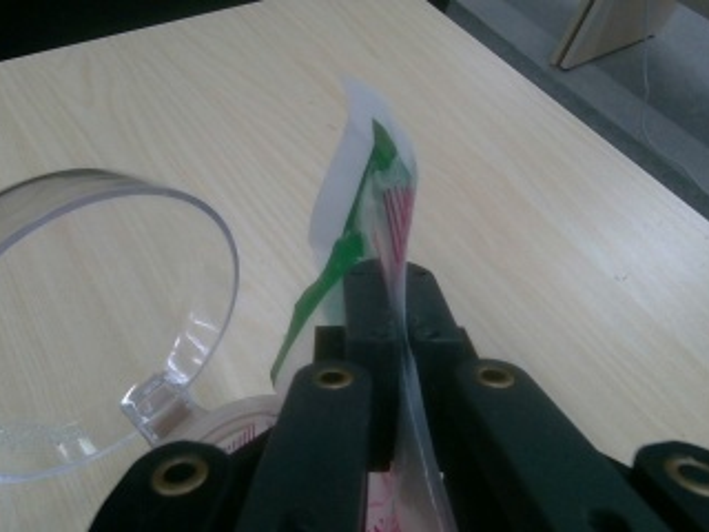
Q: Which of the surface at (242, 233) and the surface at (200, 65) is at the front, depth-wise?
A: the surface at (242, 233)
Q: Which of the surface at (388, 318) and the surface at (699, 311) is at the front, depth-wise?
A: the surface at (388, 318)
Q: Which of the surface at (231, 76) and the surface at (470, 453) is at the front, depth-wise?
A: the surface at (470, 453)
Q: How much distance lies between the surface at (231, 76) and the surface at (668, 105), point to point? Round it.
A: 159 centimetres
